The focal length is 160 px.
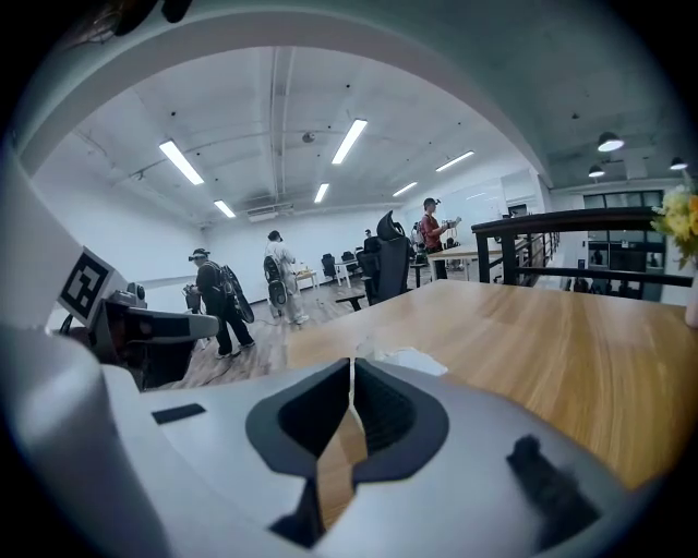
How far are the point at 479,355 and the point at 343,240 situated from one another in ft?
18.96

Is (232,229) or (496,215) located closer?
(496,215)

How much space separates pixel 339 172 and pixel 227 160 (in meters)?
3.17

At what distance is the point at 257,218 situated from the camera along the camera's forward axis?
467.0 centimetres

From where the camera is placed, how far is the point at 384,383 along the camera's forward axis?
2.94 inches

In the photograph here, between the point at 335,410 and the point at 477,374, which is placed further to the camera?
the point at 477,374

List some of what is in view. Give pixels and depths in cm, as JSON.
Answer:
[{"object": "white wipe", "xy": [413, 359], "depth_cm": 24.2}]

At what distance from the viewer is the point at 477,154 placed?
3357 millimetres

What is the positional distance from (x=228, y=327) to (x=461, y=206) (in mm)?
7071

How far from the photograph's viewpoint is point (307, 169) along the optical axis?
4.01m

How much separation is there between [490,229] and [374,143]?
421.3 cm

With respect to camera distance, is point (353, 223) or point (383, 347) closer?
point (383, 347)

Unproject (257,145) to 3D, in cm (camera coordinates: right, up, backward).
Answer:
(-187.7, 261.7, -243.7)

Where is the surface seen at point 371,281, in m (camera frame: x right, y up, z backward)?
(0.165, -0.029, -1.527)

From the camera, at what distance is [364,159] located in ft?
13.62

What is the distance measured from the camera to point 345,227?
5.79 m

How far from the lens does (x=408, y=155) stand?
4.20m

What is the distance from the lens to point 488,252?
75.4cm
